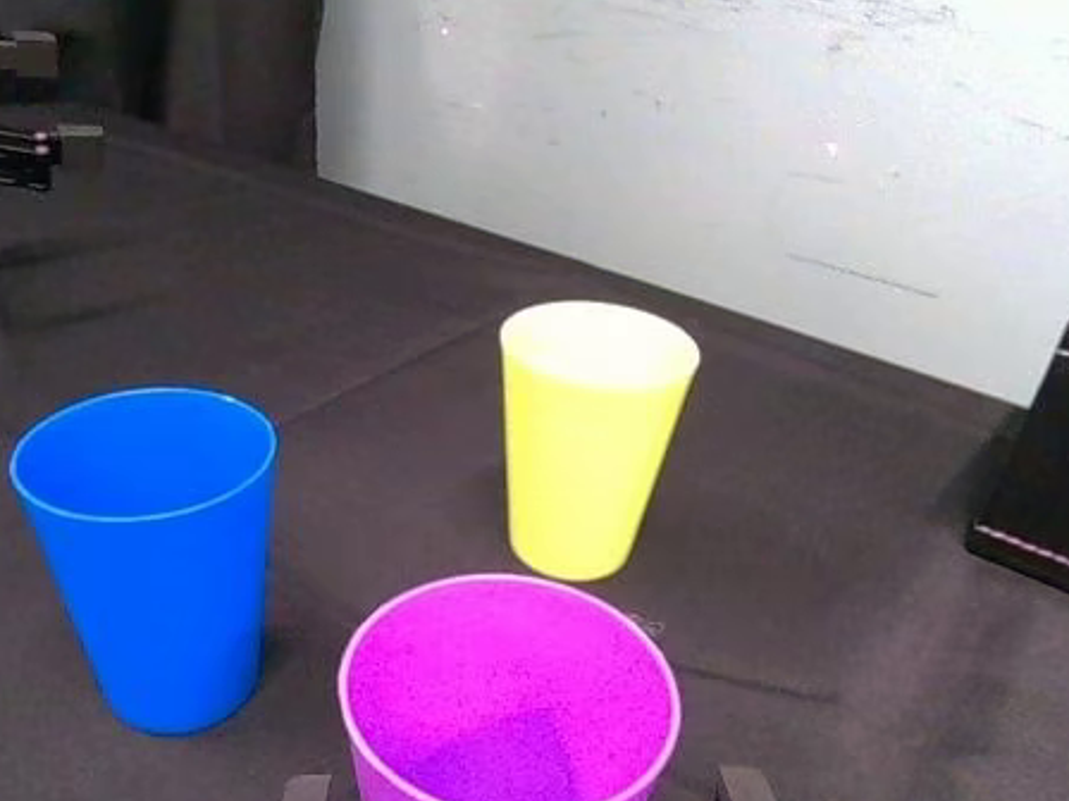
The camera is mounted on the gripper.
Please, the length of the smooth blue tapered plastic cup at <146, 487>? Around 3.6 inches, longest side.
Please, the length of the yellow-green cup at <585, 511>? Around 3.8 inches, longest side.
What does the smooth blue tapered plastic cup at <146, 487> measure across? I'd say 2.2 inches.
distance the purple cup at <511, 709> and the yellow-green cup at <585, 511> Looks like 4.2 inches.
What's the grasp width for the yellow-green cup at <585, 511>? Somewhere near 2.0 inches.
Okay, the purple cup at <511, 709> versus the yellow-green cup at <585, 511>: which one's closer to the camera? Looks like the purple cup.
